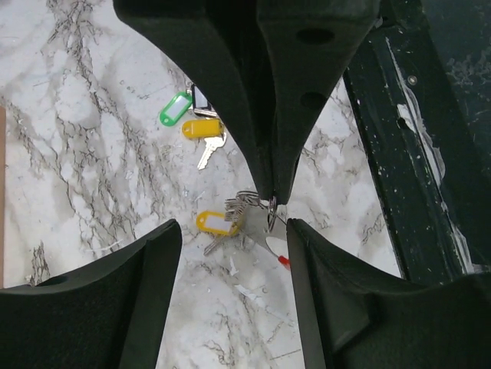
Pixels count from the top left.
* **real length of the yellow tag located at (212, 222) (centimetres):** 4.7
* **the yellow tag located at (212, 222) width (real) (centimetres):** 2.3
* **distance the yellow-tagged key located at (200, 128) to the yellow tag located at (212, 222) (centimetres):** 11.0
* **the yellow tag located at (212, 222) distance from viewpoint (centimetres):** 32.6
